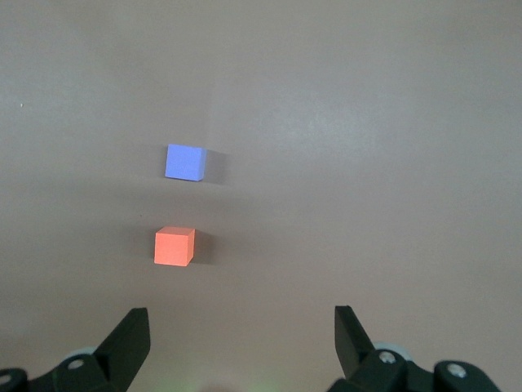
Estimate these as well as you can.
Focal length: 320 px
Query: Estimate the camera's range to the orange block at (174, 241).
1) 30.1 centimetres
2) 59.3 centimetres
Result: 2
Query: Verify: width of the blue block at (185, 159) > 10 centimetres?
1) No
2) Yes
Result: 1
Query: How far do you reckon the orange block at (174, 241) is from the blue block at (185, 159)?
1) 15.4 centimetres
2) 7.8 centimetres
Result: 1
